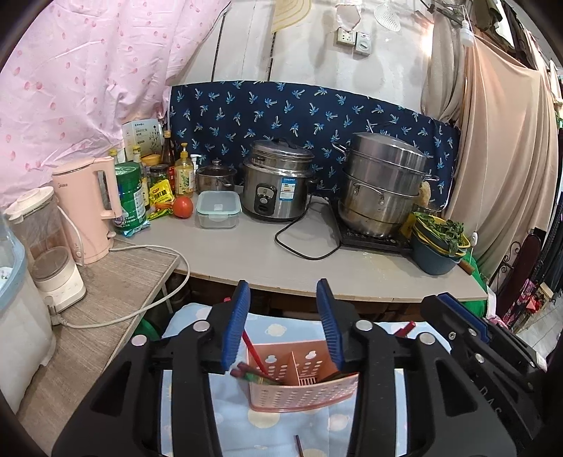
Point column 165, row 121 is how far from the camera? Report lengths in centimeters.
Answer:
I'd say 88.7cm.
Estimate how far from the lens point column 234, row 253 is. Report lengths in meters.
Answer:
Its depth is about 0.591m.
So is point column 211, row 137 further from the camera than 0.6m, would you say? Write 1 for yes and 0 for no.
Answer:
1
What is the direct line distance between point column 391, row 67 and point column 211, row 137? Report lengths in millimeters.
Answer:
About 1001mm, straight-line.
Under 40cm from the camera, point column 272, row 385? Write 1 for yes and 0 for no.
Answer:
1
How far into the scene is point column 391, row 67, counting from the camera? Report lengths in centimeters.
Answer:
I'd say 77.8cm.
